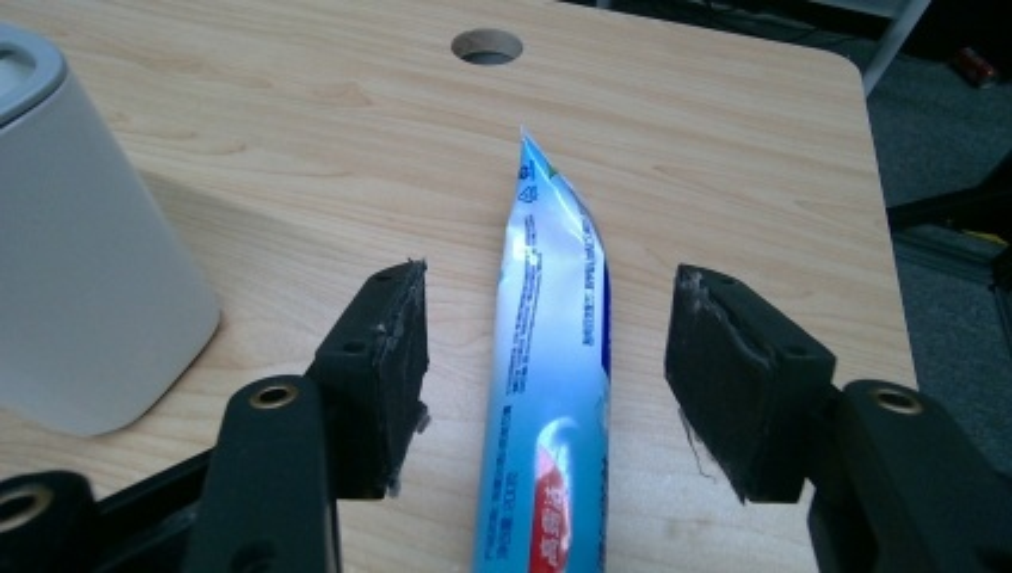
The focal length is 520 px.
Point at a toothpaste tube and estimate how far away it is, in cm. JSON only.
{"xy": [542, 493], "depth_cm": 14.5}
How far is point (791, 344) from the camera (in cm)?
7.2
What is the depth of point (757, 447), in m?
0.074
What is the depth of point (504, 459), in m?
0.156
